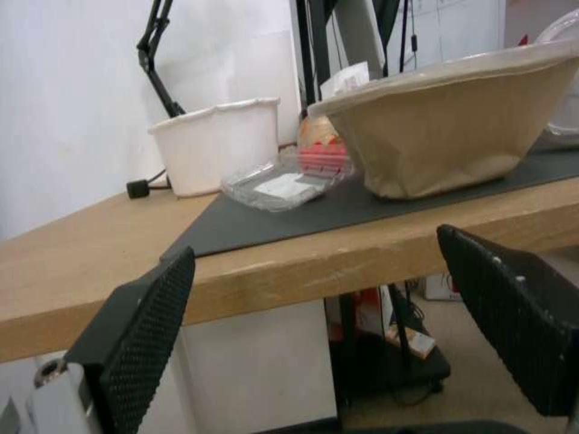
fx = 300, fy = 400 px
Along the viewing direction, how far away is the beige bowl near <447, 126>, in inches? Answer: around 7.6 inches
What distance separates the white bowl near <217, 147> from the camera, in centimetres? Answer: around 43.8 centimetres
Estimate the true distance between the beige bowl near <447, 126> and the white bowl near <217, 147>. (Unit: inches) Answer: around 12.8 inches
